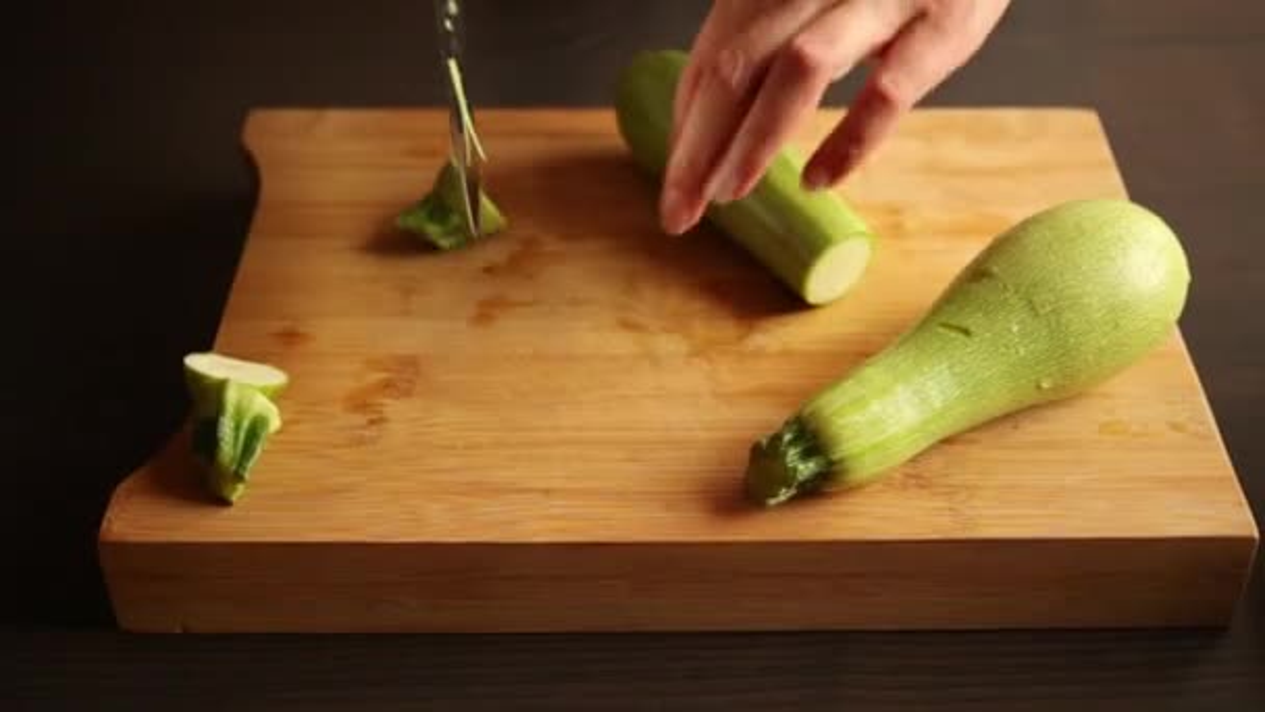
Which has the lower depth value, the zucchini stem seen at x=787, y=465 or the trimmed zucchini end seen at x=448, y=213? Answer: the zucchini stem
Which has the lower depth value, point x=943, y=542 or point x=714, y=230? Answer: point x=943, y=542
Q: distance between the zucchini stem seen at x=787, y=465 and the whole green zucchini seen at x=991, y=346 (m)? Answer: 0.08 m
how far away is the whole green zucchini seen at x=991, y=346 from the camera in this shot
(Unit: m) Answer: 0.88 m
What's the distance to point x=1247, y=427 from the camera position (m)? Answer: 0.95 m
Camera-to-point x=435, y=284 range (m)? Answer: 0.97 m
